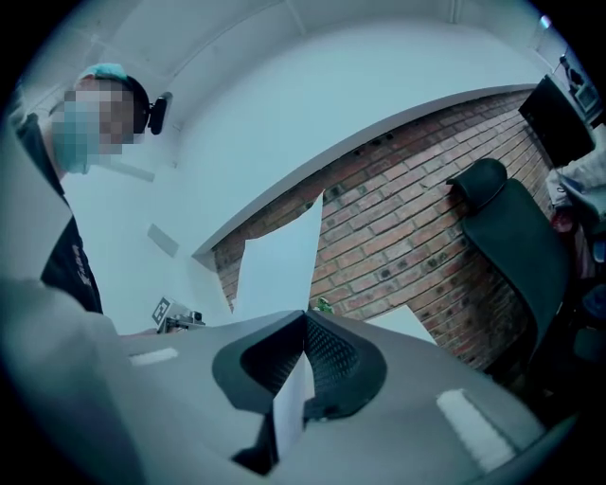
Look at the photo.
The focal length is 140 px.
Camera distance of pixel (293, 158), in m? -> 0.545 m
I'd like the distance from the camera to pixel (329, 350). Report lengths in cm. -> 7.8 cm
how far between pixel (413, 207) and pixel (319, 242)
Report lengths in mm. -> 431 mm
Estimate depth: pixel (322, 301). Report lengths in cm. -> 57.5 cm
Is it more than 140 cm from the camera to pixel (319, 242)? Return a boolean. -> false
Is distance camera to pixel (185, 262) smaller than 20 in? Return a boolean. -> false
